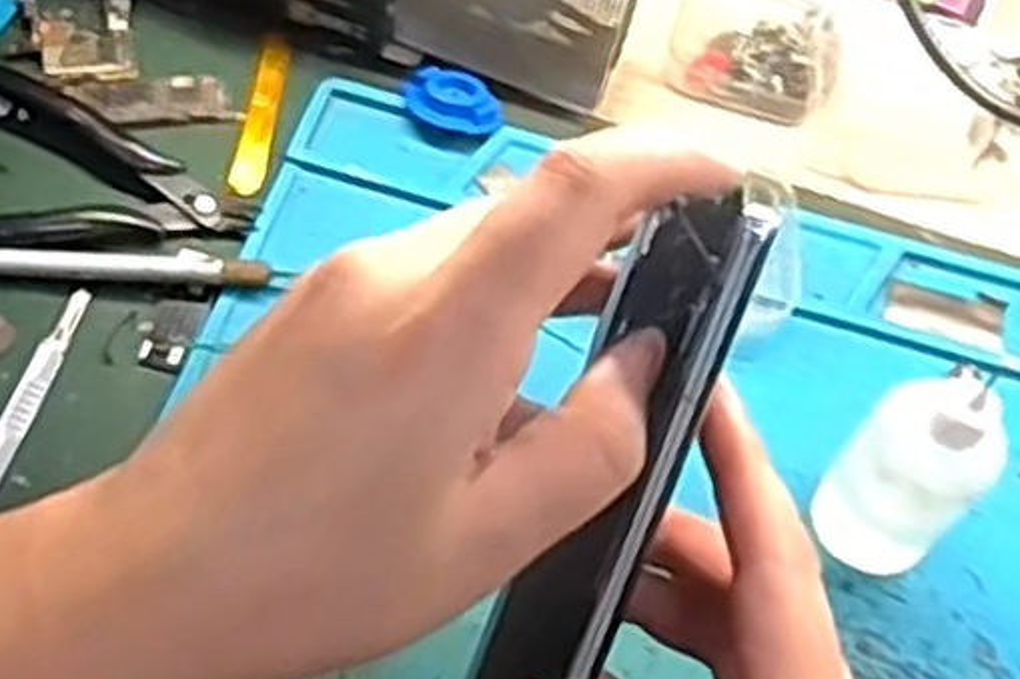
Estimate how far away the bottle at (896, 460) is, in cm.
37.0
